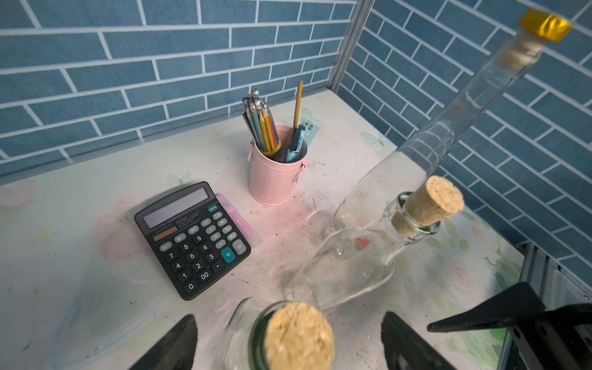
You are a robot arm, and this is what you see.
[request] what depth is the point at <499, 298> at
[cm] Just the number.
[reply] 17.6
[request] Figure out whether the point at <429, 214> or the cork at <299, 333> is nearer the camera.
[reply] cork at <299, 333>
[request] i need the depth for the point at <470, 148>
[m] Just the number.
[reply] 0.549
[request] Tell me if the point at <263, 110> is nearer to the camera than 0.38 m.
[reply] yep
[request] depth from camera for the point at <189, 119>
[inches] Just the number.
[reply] 18.8
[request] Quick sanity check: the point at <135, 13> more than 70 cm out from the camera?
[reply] nope
